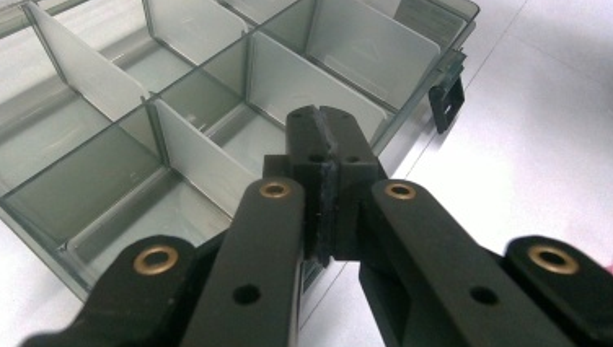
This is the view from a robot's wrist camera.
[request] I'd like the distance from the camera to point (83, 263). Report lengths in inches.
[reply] 4.7
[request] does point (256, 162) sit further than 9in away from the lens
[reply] No
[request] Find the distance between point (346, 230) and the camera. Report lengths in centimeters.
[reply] 8.3
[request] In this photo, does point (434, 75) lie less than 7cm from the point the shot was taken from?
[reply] No
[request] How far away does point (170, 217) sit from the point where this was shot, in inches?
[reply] 5.2
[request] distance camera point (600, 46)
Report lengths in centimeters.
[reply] 25.4
